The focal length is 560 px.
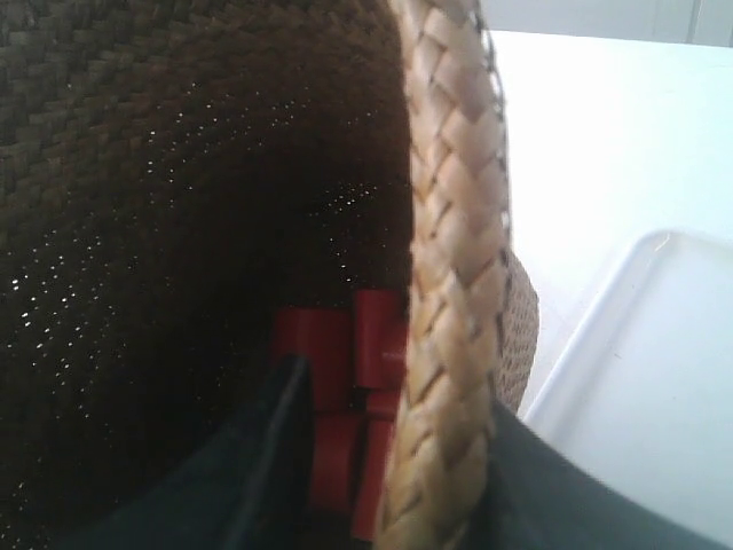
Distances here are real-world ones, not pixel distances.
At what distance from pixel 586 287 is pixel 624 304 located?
29 mm

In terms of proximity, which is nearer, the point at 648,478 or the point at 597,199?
the point at 648,478

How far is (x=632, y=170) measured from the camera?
48.9 centimetres

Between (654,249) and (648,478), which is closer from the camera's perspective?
(648,478)

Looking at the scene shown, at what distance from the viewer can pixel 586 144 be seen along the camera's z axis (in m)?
0.523

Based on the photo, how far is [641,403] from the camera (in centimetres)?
36.1

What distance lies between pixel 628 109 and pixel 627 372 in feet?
0.913

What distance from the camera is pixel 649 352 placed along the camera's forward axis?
0.382 metres

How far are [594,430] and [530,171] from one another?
0.812 ft

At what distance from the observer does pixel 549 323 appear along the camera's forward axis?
41.4cm

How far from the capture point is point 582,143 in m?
0.525

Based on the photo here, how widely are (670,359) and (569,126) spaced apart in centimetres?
25.5

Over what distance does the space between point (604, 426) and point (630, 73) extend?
37.4cm

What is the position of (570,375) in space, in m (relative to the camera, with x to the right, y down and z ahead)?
(0.140, 0.085, 0.384)

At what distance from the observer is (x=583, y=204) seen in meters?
0.479

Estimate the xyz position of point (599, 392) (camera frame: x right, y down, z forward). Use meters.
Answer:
(0.154, 0.093, 0.372)

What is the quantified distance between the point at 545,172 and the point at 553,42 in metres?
0.205

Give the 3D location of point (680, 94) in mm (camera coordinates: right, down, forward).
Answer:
(295, -145, 532)

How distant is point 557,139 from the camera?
1.768 feet

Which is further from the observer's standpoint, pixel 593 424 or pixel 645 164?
pixel 645 164

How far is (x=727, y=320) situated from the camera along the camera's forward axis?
0.383m
